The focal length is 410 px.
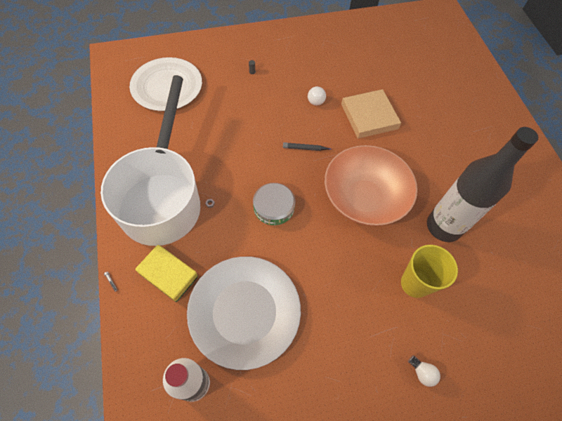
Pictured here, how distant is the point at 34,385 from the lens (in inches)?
57.82

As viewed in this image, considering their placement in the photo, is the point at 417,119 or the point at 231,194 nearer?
the point at 231,194

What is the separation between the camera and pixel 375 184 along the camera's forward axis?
88.2 centimetres

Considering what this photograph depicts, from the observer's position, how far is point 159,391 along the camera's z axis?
0.687 m

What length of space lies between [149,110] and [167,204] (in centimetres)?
26.1

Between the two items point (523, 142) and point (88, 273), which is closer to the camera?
point (523, 142)

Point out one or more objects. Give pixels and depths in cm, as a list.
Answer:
- bulb (425, 372): 68.4 cm
- ball (317, 95): 94.8 cm
- sponge (166, 273): 75.3 cm
- pot (154, 187): 86.1 cm

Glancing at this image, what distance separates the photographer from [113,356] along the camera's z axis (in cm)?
71.0

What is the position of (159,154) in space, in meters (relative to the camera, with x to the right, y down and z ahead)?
(-0.240, -0.112, 0.811)

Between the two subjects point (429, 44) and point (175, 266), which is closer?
point (175, 266)

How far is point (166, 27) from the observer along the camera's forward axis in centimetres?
233.6

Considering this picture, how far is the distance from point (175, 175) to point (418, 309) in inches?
21.92

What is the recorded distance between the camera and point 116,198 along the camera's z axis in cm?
81.9

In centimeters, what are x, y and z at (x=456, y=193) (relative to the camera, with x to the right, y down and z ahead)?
(30.7, -3.0, 71.4)

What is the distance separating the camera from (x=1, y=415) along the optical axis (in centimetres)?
142.2

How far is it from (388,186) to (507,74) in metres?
1.854

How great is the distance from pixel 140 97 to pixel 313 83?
0.418m

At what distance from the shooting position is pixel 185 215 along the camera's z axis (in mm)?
766
